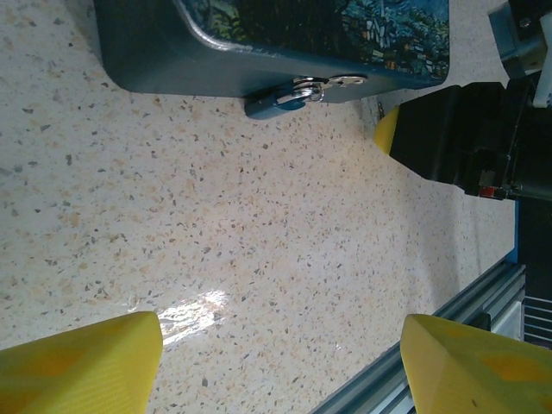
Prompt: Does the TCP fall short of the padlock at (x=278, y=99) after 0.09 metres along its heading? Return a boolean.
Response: True

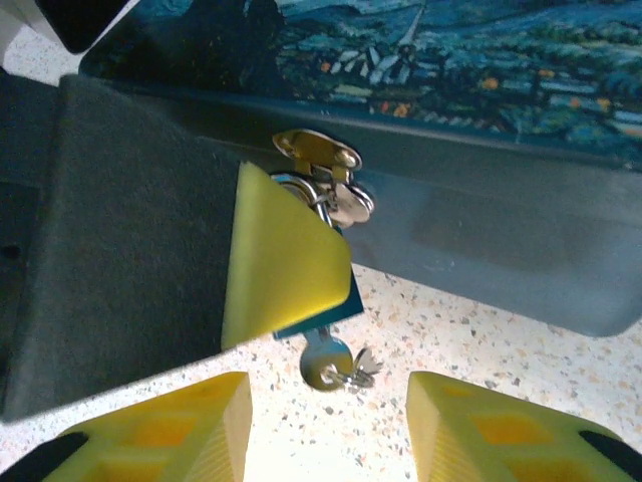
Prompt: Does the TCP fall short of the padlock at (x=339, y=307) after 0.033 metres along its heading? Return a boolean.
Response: False

